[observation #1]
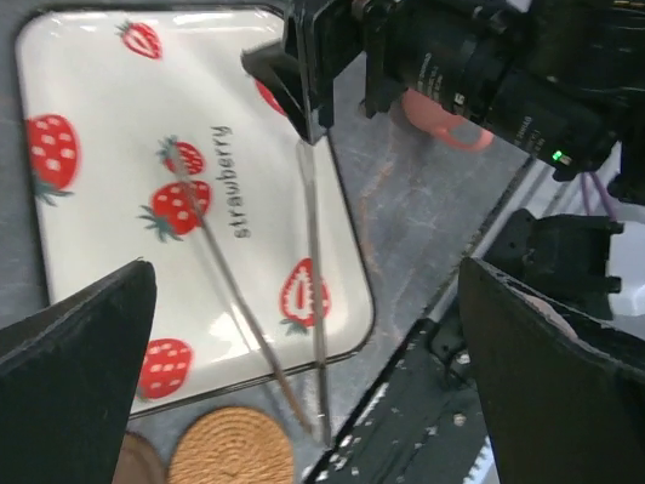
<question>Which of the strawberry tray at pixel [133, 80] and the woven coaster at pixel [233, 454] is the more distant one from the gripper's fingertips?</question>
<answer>the strawberry tray</answer>
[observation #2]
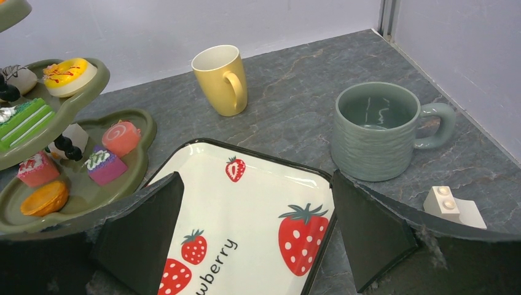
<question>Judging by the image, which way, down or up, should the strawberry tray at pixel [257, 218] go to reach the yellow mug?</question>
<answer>up</answer>
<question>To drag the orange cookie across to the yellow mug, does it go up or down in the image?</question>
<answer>up</answer>
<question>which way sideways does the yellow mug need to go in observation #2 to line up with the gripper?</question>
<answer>right</answer>
